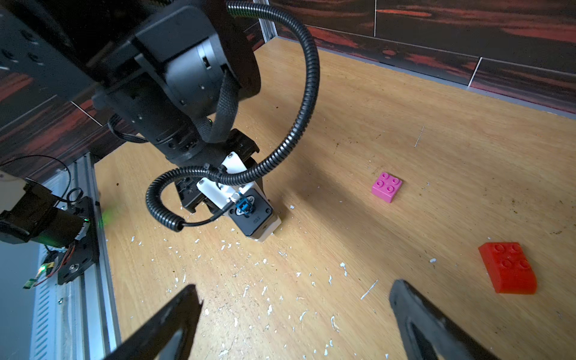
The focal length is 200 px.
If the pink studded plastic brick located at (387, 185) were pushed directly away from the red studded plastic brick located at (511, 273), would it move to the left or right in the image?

left

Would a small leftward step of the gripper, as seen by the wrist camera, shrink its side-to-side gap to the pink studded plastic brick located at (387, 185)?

no

